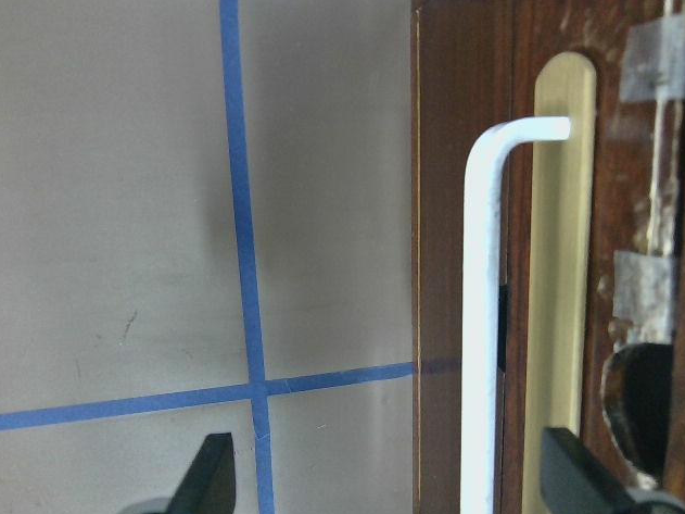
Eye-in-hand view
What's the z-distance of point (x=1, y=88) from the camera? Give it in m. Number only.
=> 0.263
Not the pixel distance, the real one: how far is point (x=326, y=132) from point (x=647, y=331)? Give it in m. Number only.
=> 0.211
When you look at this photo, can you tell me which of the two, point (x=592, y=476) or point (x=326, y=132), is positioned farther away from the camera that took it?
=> point (x=326, y=132)
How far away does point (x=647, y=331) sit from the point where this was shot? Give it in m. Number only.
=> 0.138
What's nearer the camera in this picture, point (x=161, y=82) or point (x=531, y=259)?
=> point (x=531, y=259)
